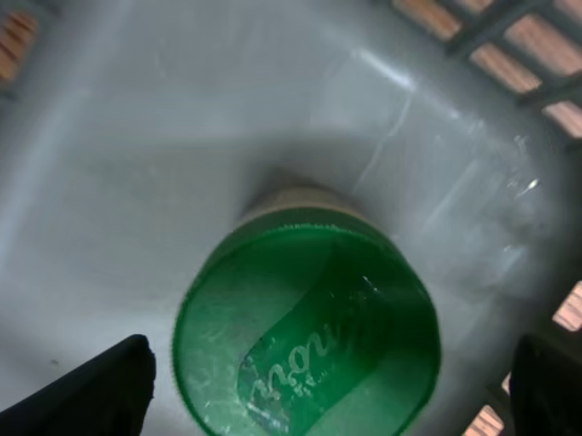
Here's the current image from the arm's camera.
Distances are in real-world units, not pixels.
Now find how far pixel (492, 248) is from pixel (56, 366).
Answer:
Approx. 21.7 centimetres.
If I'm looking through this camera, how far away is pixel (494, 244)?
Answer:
Approx. 18.5 centimetres.
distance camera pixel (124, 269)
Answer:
Approx. 18.3 centimetres.
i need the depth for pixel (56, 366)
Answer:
Approx. 19.2 centimetres.
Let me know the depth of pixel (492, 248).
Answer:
Approx. 18.6 centimetres.
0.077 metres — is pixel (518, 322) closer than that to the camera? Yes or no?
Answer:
No.
